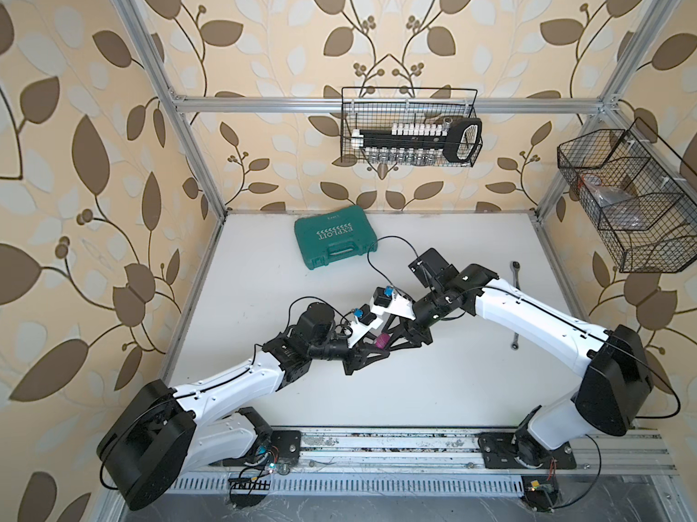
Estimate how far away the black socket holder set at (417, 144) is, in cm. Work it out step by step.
Edges: (416, 123), (418, 166)
True size ~ 11.5 cm
Apparent size = sqrt((418 - 416)**2 + (166 - 123)**2) = 43 px
Focal length ~ 340 px
Depth = focal length * true size / apparent size = 340 * 11.5 / 43 = 90.9 cm
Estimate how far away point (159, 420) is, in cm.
47.0
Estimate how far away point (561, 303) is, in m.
0.990
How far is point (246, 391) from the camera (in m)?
0.518
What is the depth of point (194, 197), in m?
1.118
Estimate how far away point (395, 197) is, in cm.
121.9
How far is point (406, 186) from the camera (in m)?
1.187
